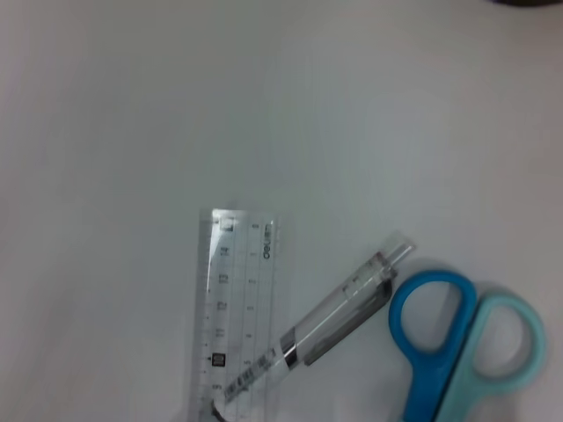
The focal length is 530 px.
Operator: Depth order question: does the surface at x=407, y=75 come after the surface at x=31, y=80 going away from the camera?
Robot: Nope.
Operator: How much distance separates the camera from the surface at x=433, y=405, in m?
Robot: 0.190 m.
Operator: How far apart are the surface at x=433, y=405 and the surface at x=31, y=80 in real space, point to point, in m?
Robot: 0.210 m.
Operator: Could you estimate how far the surface at x=204, y=256 is from the camera, in m?
Robot: 0.204 m.
Operator: The surface at x=208, y=14 to the surface at x=407, y=75, how far, in m?
Robot: 0.084 m.
